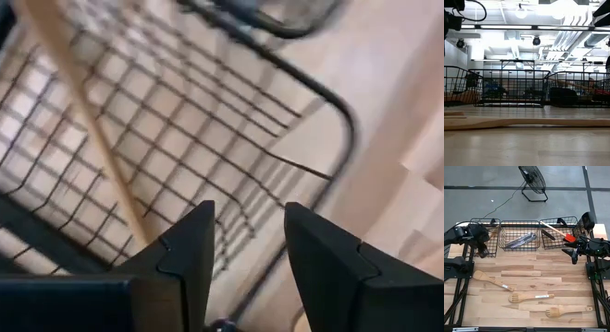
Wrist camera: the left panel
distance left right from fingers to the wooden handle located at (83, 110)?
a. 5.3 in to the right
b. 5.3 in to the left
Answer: b.
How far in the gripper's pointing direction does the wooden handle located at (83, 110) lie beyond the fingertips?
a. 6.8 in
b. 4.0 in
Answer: a.
